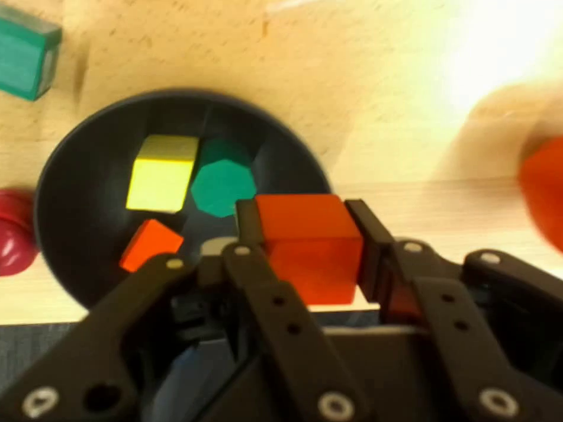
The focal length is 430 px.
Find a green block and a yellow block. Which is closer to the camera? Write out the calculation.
Green block: at (12, 40), depth ≈ 22.5 cm
Yellow block: at (162, 167), depth ≈ 25.0 cm
Depths: 22.5 < 25.0
Closer to the camera: green block
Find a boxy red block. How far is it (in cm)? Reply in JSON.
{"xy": [157, 240], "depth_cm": 29.4}
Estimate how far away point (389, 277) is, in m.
0.13
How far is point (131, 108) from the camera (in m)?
0.23
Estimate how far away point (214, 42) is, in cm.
25.2
